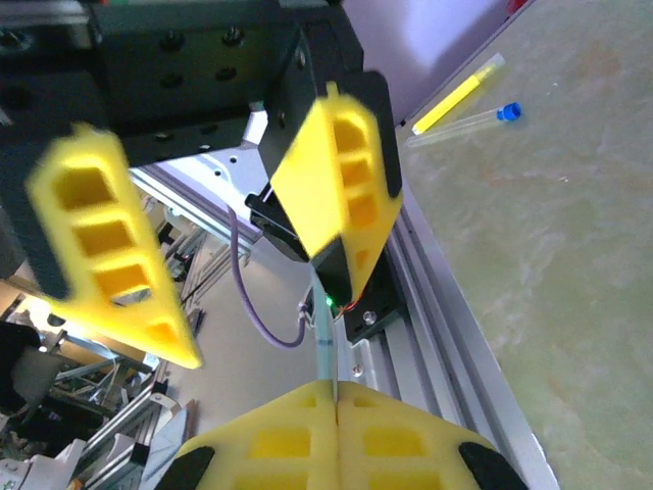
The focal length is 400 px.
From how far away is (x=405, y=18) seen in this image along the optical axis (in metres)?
0.600

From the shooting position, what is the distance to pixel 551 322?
258mm

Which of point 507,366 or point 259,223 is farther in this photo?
point 259,223

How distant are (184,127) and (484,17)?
0.631m

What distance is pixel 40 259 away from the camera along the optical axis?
3.30 inches

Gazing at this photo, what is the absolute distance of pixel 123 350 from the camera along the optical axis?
316.6cm

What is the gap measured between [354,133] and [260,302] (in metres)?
0.528

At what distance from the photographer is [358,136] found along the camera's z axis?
4.77 inches

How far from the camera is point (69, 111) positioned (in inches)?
3.35

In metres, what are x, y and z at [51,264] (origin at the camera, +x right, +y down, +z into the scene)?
(-0.060, 0.004, 0.085)

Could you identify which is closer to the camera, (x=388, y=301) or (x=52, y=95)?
(x=52, y=95)

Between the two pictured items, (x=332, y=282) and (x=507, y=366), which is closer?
(x=332, y=282)

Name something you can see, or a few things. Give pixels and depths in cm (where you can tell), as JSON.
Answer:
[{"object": "thin teal credit card", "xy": [324, 347]}, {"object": "blue-capped tube", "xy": [469, 125], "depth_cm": 45.3}, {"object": "yellow pen", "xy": [459, 94], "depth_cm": 49.6}]

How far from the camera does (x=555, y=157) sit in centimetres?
33.3

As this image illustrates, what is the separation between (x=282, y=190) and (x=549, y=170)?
0.898 feet

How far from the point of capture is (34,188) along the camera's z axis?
8.1cm

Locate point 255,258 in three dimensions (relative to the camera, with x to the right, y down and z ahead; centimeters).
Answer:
(-13.8, 2.4, 74.6)

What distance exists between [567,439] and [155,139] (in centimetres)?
25.0
